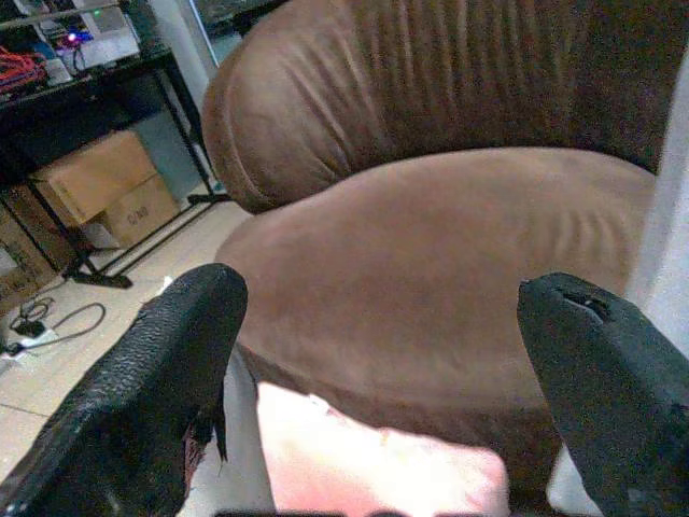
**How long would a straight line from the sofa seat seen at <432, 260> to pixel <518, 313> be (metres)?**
0.380 metres.

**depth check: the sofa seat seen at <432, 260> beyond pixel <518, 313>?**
Yes.

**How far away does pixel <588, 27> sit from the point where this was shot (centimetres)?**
59.3 centimetres.

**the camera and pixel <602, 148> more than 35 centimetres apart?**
Yes.

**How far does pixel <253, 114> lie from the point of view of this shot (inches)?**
29.6 inches.

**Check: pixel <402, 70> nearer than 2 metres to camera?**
Yes.

